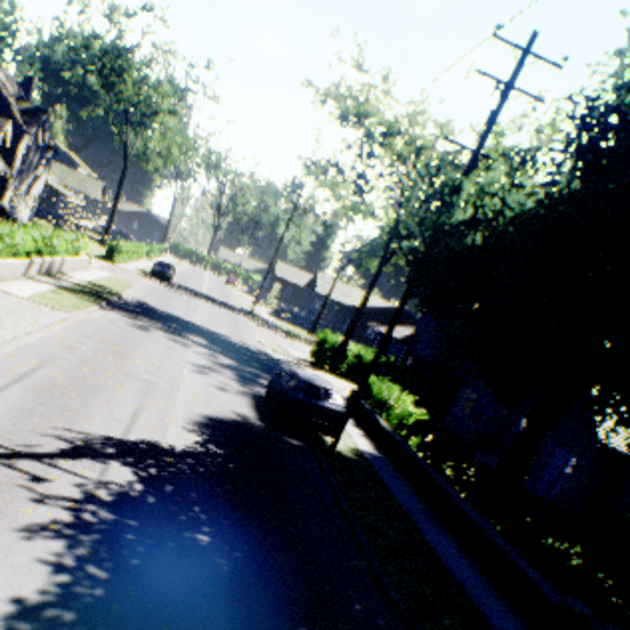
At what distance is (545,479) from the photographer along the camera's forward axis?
2980 cm

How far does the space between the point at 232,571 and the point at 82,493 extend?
2.67m

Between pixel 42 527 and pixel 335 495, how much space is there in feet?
29.0

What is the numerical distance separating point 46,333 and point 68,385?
16.2 ft

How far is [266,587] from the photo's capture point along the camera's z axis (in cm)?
903

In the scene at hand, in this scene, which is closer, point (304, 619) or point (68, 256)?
point (304, 619)

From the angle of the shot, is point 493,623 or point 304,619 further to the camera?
point 493,623

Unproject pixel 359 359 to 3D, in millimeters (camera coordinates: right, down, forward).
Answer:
(2697, 3254, 43313)

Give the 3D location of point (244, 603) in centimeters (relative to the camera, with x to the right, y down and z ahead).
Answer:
(-95, 399, 825)

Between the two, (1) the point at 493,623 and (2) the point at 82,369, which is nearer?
(1) the point at 493,623

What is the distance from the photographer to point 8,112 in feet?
167

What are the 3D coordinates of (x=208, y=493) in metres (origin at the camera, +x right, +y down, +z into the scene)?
(-2.05, 3.45, 11.77)

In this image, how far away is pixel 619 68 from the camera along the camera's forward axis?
20.2 m

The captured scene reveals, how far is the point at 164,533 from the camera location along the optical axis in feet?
30.3

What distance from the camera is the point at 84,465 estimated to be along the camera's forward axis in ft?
34.1

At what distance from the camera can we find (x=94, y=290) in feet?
107

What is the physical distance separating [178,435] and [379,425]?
39.7ft

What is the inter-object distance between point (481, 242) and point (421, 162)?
29.9 metres

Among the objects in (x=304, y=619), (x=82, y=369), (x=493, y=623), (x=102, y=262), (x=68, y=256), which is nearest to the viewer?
(x=304, y=619)

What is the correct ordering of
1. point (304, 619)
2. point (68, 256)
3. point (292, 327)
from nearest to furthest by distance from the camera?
point (304, 619)
point (68, 256)
point (292, 327)

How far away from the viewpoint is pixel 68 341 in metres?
19.0

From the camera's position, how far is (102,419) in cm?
1321

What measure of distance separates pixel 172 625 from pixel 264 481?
718cm
